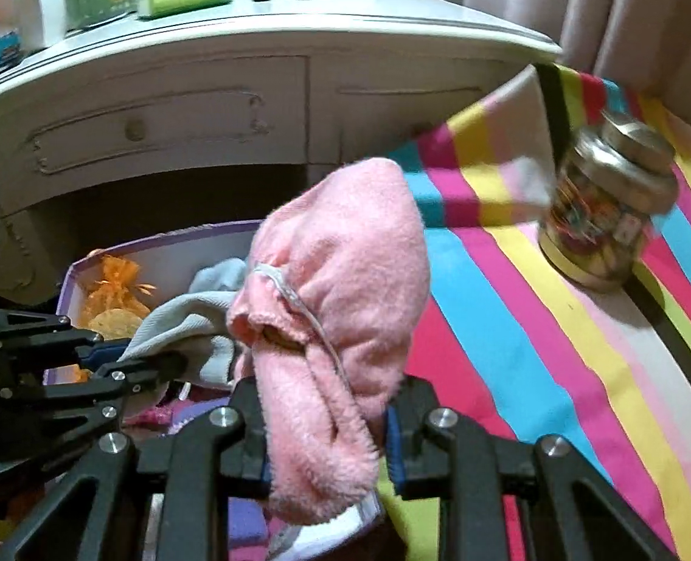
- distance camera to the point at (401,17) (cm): 34.3
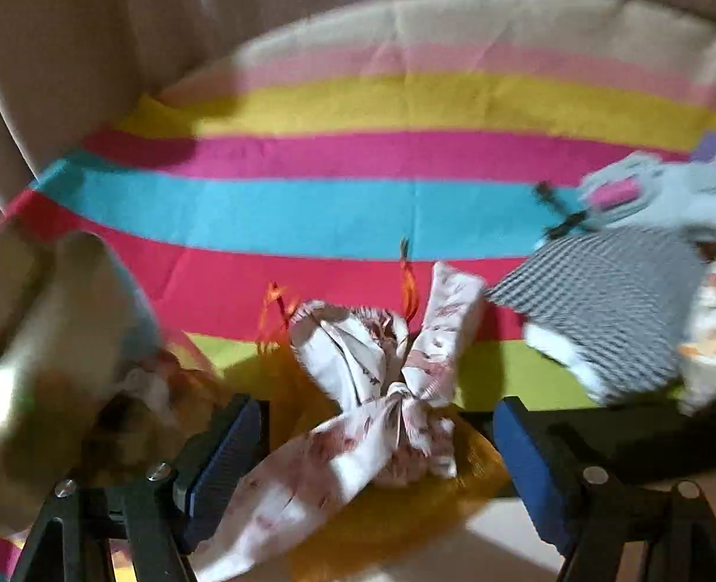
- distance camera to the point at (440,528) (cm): 12.7
